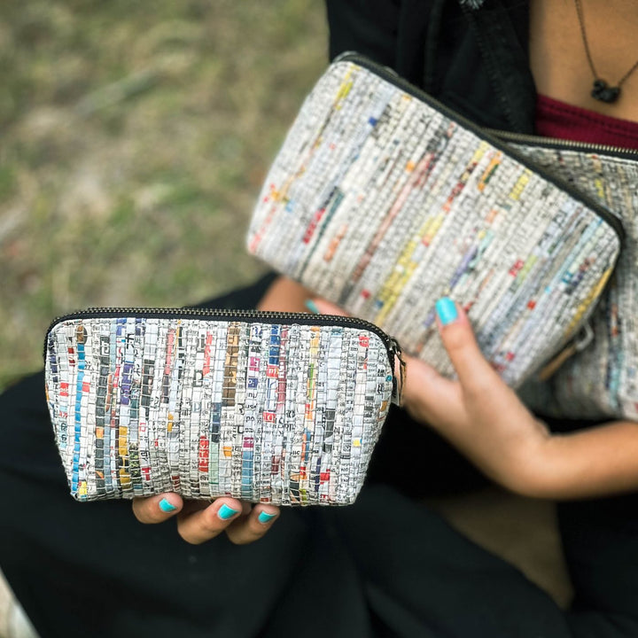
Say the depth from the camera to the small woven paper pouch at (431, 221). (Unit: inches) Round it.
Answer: It's about 26 in away.
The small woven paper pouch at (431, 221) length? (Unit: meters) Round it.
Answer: 0.21 m, roughly.
